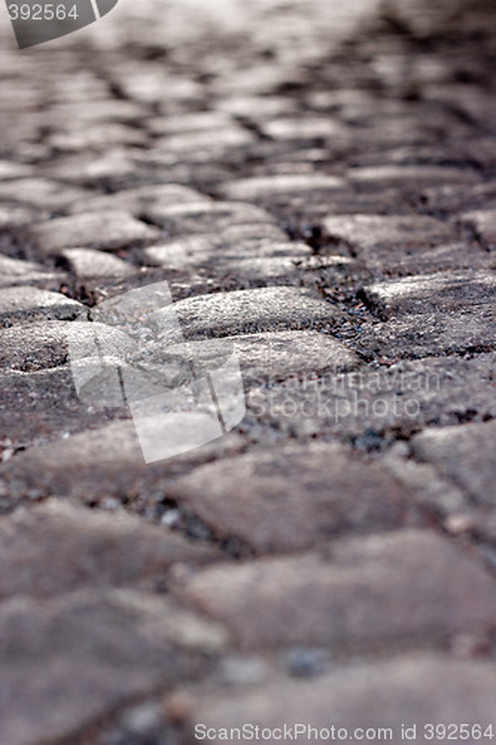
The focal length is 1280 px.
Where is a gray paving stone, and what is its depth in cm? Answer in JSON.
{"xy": [295, 498], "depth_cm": 74.4}
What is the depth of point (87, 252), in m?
0.975
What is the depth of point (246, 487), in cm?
74.9
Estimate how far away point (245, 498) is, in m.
0.744
